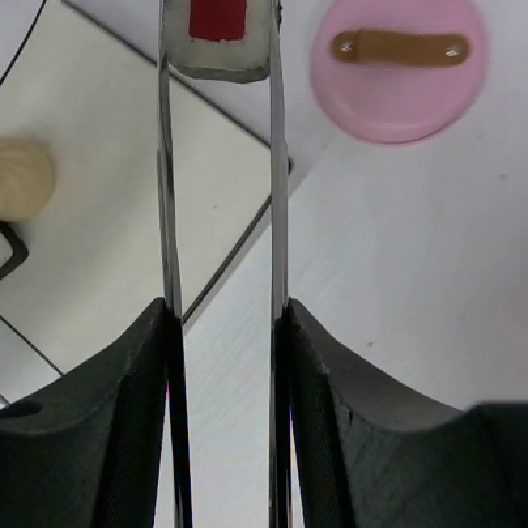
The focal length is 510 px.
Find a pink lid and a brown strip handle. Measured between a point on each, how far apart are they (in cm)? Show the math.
Pink lid: pixel (387, 103), depth ≈ 31.5 cm
Brown strip handle: pixel (367, 45), depth ≈ 30.5 cm
Difference across the image ≈ 3.6 cm
Depth difference = 31.5 − 30.5 = 1.0 cm
Total distance = √(difference across the image² + depth difference²) = √(3.6² + 1.0²) = 3.7 cm
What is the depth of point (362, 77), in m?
0.316
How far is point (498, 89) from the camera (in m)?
0.324
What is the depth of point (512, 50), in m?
0.322
